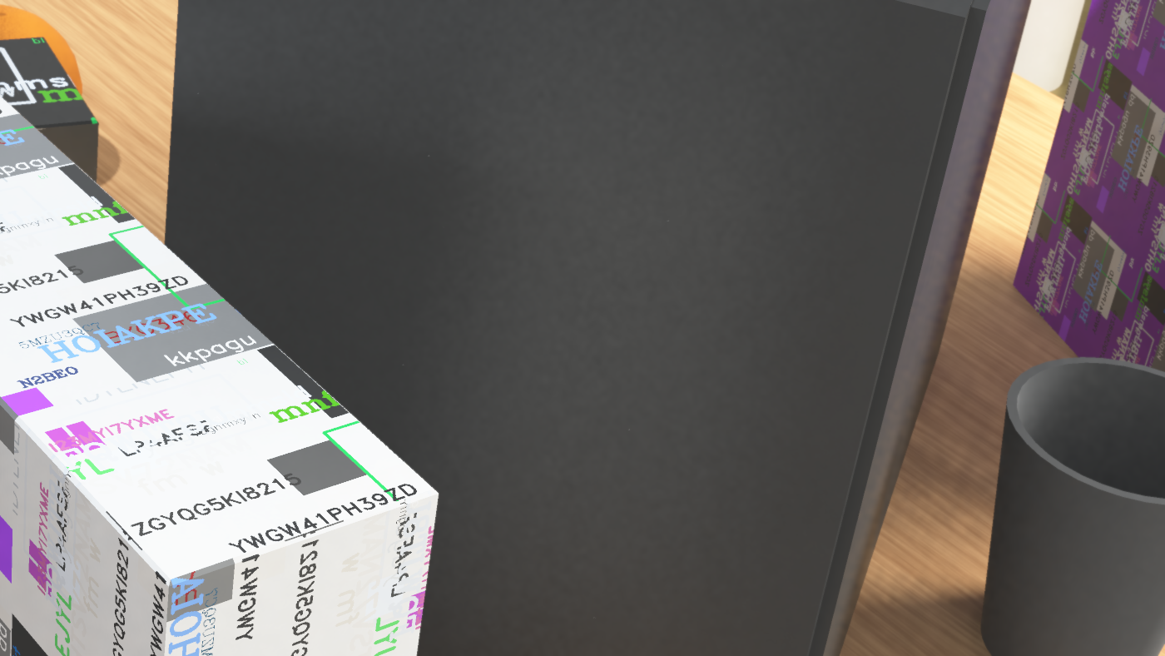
[request] Identify whichever of the surface at (309,637) and the surface at (331,387) lies farther from the camera.
[reply] the surface at (331,387)
[request] What's farther from the viewpoint: the surface at (264,540) or the surface at (681,180)?
[reply] the surface at (681,180)
[request] the depth at the surface at (570,83)? (Unit: centimetres)
[reply] 52 cm
[request] Less than 160 cm between the lens and the surface at (862,578)?
[reply] yes
[request] Compute the depth of the surface at (277,72) in camera coordinates. (Unit: centimetres)
[reply] 54 cm
[request] Compute the norm of the vector from the surface at (277,72) to the surface at (681,180). (Unit: centimetres)
[reply] 10 cm
